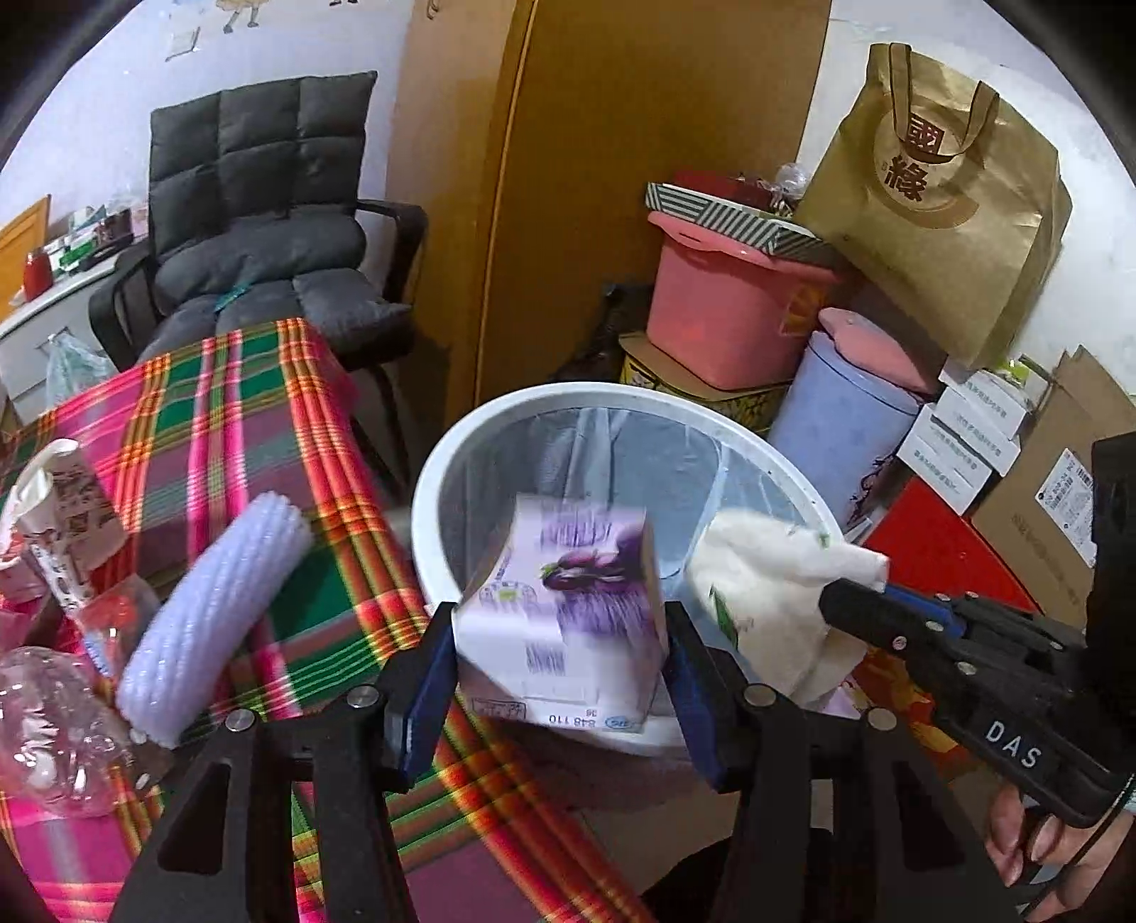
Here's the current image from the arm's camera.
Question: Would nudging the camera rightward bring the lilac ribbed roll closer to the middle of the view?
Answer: no

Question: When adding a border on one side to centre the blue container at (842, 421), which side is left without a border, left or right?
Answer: left

